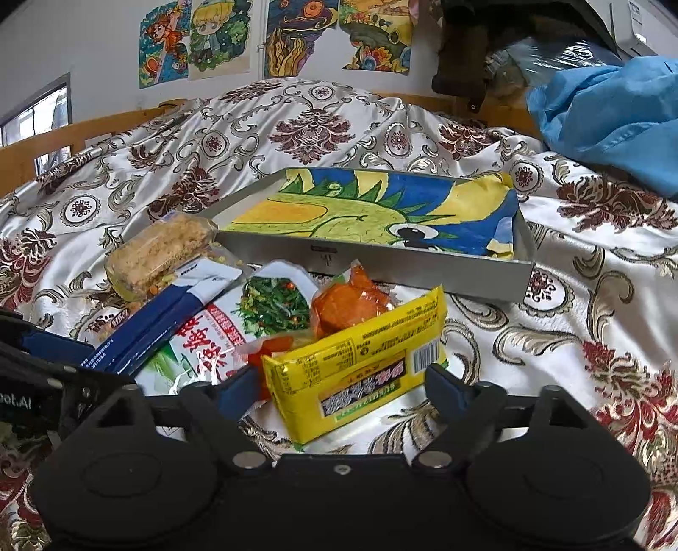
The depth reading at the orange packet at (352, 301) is 17.3 cm.
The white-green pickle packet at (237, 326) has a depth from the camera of 18.3 cm.
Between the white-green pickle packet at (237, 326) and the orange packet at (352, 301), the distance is 7.1 cm.
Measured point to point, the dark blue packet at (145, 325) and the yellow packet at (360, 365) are 13.5 cm apart.
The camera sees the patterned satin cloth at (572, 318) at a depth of 20.5 cm.
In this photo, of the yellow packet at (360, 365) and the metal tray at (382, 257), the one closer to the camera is the yellow packet.
